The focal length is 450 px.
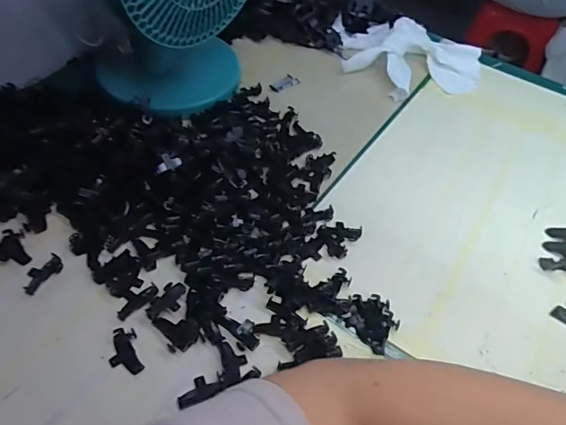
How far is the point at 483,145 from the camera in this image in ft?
2.022

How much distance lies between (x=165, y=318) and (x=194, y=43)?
331 millimetres

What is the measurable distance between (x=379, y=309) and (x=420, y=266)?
0.261 feet

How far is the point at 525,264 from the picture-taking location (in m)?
0.489

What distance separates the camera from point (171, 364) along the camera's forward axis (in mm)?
384

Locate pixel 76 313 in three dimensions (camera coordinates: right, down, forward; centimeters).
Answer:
(-19.0, 9.2, 40.5)

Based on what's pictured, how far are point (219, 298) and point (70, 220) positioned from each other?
18.7 centimetres

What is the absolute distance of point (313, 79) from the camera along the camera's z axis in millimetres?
684

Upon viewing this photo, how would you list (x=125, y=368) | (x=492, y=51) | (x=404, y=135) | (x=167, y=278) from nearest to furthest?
(x=125, y=368)
(x=167, y=278)
(x=404, y=135)
(x=492, y=51)

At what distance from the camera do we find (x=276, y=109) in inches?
24.36

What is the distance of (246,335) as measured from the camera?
401mm

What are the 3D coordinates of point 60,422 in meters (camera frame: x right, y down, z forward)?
(-0.178, 0.168, 0.351)

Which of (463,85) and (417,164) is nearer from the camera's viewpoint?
(417,164)

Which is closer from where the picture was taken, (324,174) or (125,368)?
(125,368)

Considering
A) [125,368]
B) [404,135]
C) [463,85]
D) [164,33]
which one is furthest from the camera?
[463,85]

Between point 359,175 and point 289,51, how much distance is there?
28.8cm

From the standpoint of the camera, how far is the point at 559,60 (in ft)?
6.077

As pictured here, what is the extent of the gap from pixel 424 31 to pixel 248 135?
387 mm

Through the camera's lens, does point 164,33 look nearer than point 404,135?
Yes

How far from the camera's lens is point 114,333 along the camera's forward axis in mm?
393

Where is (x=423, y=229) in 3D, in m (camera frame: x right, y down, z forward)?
(0.159, 0.020, 0.509)

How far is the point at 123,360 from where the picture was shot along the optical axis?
0.383 meters

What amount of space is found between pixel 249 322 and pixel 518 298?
10.84 inches
